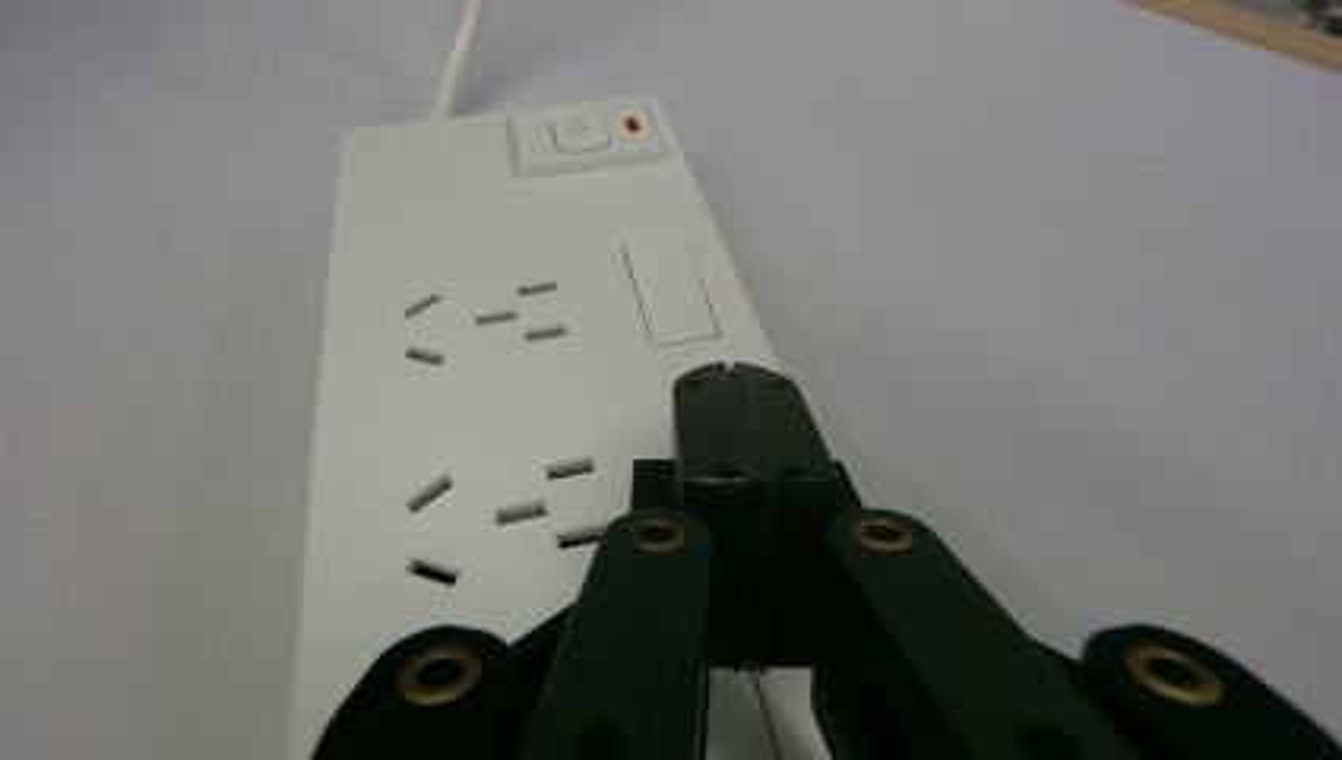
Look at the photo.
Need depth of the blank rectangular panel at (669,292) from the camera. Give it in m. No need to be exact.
0.14 m

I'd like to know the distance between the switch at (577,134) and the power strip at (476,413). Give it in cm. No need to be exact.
8 cm

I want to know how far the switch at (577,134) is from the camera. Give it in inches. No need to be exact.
7 in

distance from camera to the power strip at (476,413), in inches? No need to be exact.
5 in

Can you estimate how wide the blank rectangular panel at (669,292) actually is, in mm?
14 mm

